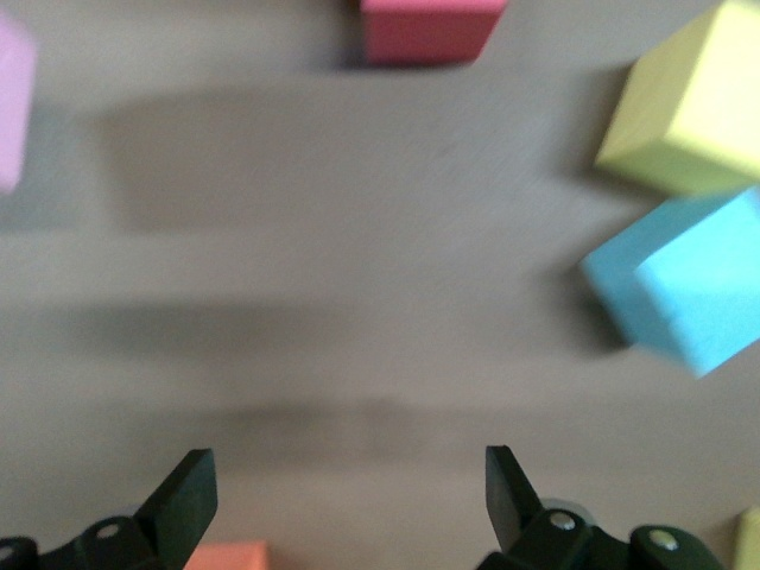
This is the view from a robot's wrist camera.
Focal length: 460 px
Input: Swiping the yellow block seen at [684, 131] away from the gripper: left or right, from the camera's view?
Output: right
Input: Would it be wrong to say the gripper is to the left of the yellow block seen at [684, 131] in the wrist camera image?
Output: no
